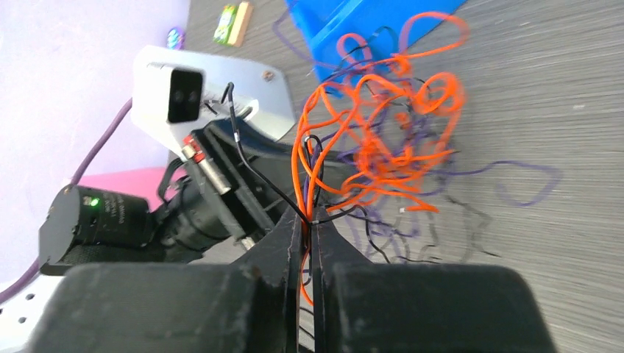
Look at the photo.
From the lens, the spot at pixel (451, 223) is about 30.7 cm away.
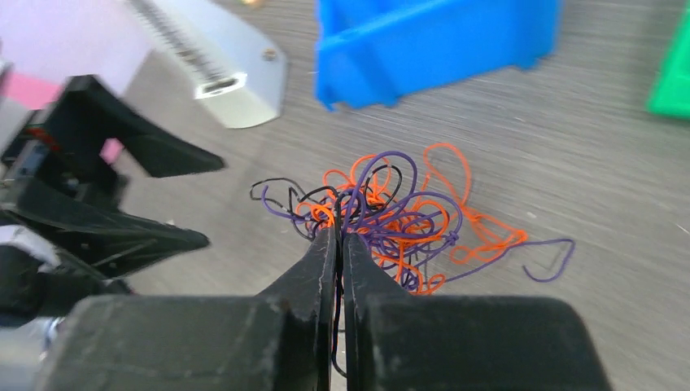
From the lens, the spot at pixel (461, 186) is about 32.5 cm away.
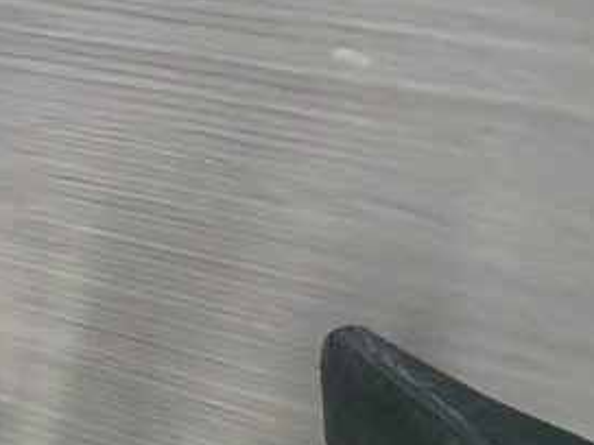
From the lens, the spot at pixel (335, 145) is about 25.0 cm away.
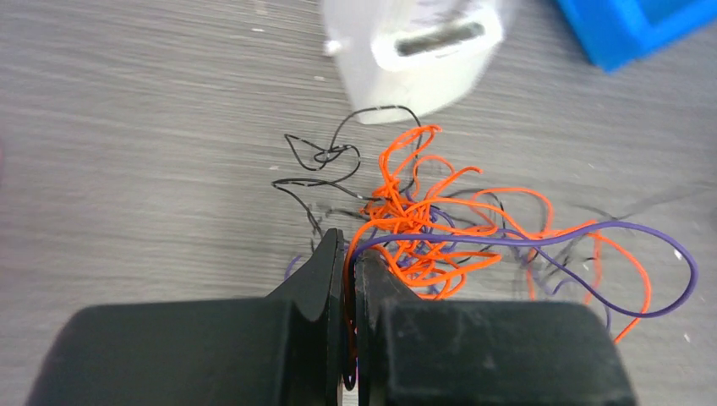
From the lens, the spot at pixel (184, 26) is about 25.3 cm away.
